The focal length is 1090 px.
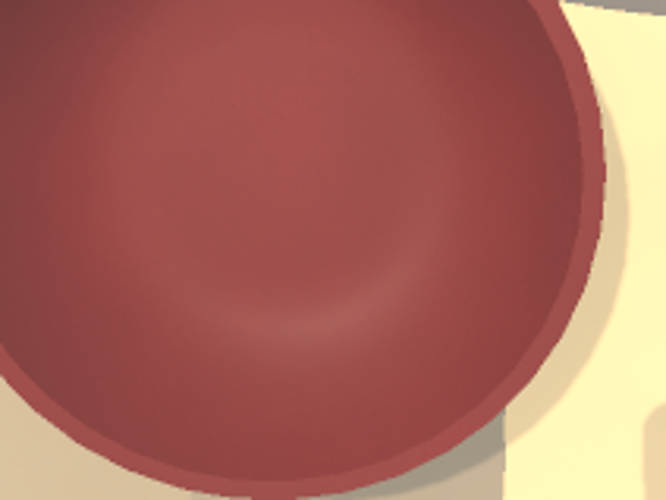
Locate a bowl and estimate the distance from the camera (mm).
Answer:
[262,165], 164 mm

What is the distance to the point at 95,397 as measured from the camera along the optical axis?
15.8cm

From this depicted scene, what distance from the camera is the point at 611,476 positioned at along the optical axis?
7.12 inches

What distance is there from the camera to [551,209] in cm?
14.9

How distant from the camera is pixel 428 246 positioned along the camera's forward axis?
16.5cm

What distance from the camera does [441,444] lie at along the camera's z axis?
0.504 feet

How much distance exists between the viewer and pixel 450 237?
163 mm

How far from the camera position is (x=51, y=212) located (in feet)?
0.53

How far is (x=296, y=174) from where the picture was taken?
0.16m
